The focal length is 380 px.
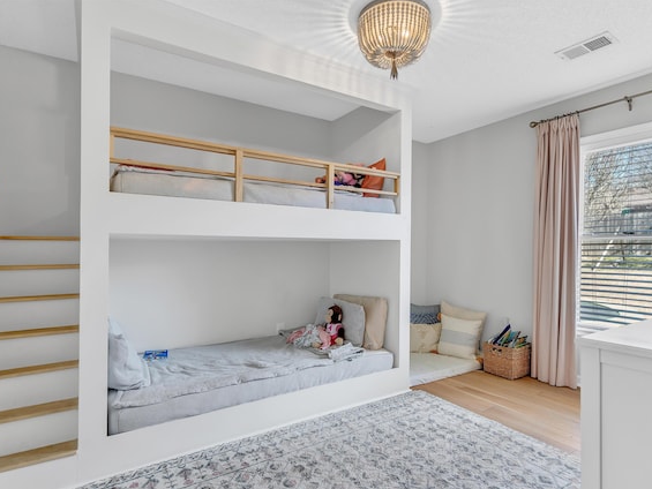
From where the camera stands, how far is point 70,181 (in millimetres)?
3098

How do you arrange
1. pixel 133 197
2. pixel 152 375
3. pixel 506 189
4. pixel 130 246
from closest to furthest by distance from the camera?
pixel 133 197 → pixel 152 375 → pixel 130 246 → pixel 506 189

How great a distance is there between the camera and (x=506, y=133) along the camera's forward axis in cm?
392

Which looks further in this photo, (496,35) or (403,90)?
(403,90)

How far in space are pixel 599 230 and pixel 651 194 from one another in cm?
46

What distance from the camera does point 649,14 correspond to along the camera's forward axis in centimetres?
215

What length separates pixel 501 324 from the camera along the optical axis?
394 centimetres

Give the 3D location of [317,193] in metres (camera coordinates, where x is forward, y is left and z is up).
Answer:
(2.91, 0.06, 0.39)

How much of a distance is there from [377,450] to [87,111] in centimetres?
257

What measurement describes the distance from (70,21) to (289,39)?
4.58 ft

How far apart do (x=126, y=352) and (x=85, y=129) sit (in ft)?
4.20

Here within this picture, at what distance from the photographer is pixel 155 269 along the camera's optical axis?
3.33m

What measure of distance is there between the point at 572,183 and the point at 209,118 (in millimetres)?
3345

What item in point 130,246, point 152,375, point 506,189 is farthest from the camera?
point 506,189

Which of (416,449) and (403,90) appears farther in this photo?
(403,90)

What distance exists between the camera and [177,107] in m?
3.47

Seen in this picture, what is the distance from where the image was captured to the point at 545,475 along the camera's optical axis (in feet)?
6.66

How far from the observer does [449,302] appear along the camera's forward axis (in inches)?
178

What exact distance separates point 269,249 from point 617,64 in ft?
10.8

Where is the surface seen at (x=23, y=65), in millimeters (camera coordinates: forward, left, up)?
(2944, 2256, 1342)

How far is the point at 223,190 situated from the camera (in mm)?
2517

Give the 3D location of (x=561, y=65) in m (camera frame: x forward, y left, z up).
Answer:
(2.78, -1.77, 1.34)
